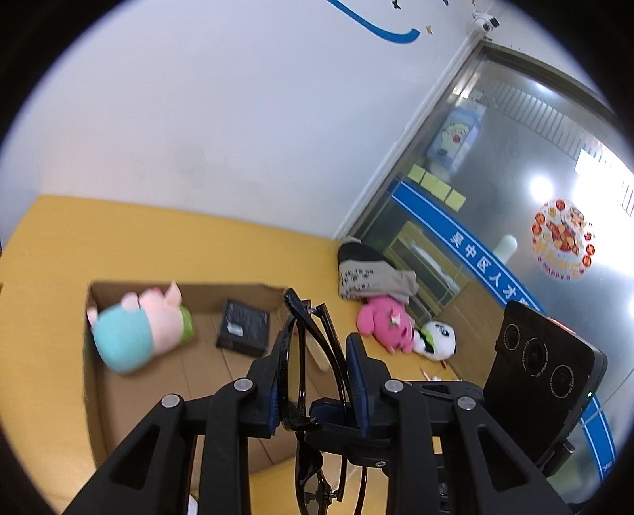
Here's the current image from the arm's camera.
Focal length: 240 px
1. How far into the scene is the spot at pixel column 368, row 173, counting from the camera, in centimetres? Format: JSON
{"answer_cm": 102.7}
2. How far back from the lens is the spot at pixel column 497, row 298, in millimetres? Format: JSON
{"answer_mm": 755}
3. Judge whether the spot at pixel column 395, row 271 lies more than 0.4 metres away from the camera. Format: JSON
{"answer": true}
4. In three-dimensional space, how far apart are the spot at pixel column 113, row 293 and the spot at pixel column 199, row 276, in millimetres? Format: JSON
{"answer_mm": 252}
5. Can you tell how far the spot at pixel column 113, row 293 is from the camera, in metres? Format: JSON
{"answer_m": 0.315}
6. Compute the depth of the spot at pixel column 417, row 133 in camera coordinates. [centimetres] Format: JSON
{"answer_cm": 94.2}
